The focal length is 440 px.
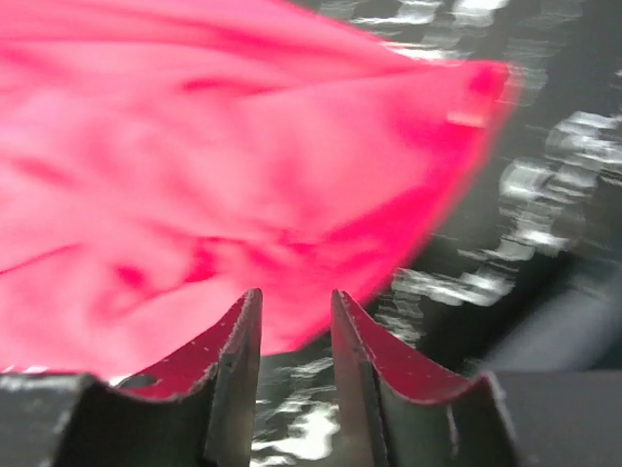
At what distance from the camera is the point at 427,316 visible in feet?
0.93

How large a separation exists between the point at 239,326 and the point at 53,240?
7.66 inches

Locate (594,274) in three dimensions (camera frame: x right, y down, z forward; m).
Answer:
(0.186, 0.027, 0.286)

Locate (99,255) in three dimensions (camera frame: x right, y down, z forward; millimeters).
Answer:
(-125, 13, 252)

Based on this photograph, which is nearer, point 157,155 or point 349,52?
point 157,155

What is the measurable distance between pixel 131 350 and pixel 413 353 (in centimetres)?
22.0

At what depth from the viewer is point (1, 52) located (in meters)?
0.26

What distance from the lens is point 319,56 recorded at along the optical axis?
0.844 ft

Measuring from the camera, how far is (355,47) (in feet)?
0.84

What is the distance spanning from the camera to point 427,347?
285 mm

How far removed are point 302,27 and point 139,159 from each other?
0.391ft

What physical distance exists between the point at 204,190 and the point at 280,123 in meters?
0.06

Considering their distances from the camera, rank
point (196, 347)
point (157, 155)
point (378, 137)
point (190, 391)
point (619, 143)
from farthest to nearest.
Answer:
point (619, 143)
point (378, 137)
point (157, 155)
point (196, 347)
point (190, 391)

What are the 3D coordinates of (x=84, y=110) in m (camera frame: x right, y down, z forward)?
(-0.125, -0.068, 0.237)

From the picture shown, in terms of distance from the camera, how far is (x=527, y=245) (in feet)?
0.93

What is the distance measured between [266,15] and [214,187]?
0.10 meters

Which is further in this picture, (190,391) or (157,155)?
(157,155)

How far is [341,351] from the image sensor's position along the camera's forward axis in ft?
0.38

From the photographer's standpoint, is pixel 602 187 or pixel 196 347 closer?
pixel 196 347

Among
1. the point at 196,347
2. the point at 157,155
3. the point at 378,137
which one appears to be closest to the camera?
the point at 196,347

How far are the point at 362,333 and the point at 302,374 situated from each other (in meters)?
0.19

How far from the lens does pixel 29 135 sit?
23.5 cm

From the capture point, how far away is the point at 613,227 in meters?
0.29
